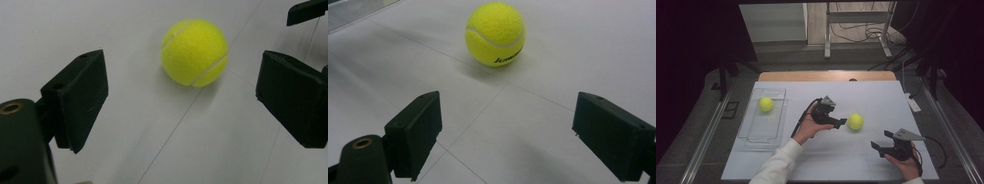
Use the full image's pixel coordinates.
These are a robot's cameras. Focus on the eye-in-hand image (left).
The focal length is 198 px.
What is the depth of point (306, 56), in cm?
27.7
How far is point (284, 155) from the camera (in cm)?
19.9
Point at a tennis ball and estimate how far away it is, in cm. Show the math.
Position in the image: (194, 52)
Endpoints: (194, 19), (194, 86)
Span in the image = 86 - 19 = 67 px
Physical span ≈ 6.2 cm
Depth = focal length * physical span / span in the image = 198 * 6.2 / 67 = 18.3 cm
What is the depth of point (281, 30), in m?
0.297
